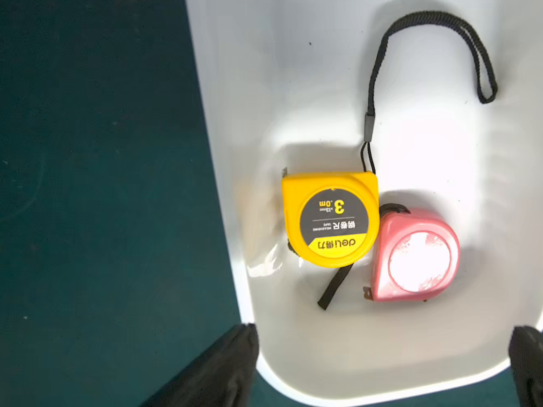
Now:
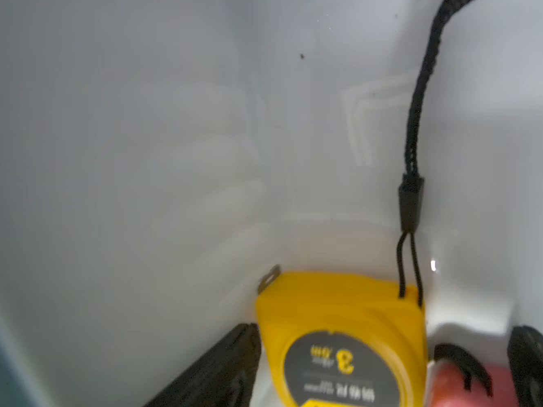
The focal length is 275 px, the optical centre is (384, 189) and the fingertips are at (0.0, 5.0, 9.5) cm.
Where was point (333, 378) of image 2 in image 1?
[331, 220]
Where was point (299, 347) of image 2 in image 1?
[311, 203]
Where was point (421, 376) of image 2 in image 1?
[377, 213]
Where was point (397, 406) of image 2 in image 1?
[367, 229]
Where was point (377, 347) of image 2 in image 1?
[358, 194]
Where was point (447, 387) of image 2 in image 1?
[389, 214]
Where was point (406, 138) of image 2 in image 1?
[368, 91]
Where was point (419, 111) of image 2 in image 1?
[376, 77]
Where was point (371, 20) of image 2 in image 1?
[349, 31]
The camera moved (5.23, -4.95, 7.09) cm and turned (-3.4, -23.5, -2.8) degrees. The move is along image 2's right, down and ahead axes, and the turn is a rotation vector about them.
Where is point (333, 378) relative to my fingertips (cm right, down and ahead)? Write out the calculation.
Match in image 1: (331, 220)
Lens distortion: small
Corrected for the turn = (331, 220) rotated by (3.4, 23.5, 2.8) degrees = (444, 204)
Shift in y = 204 - 378 = -174 px
Pixels from centre = 204 - 189 = 15 px
Depth = (focal length × move down - pixels from centre × move ahead) / shift = (275 × (-4.95) - 15 × 7.09) / (-174) = (-1361.25 - 106.35) / (-174) = -1467.6 / (-174) = 8.4 cm
Right of the camera ≈ -1.6 cm
Down from the camera ≈ 5.5 cm
Offset = (right, down, depth) - fingertips = (-1.6, 5.5, 8.4) - (0.0, 5.0, 9.5) = (-1.6, 0.5, -1.1) cm
Between the fingers? yes
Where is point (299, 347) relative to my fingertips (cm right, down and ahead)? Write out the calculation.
Match in image 1: (311, 203)
Lens distortion: small
Corrected for the turn = (311, 203) rotated by (3.4, 23.5, 2.8) degrees = (426, 186)
Shift in y = 186 - 347 = -161 px
Pixels from centre = 186 - 189 = -3 px
Depth = (focal length × move down - pixels from centre × move ahead) / shift = (275 × (-4.95) - (-3) × 7.09) / (-161) = (-1361.25 - (-21.27)) / (-161) = -1339.98 / (-161) = 8.3 cm
Right of the camera ≈ -2.6 cm
Down from the camera ≈ 4.5 cm
Offset = (right, down, depth) - fingertips = (-2.6, 4.5, 8.3) - (0.0, 5.0, 9.5) = (-2.6, -0.5, -1.2) cm
Between the fingers? maybe
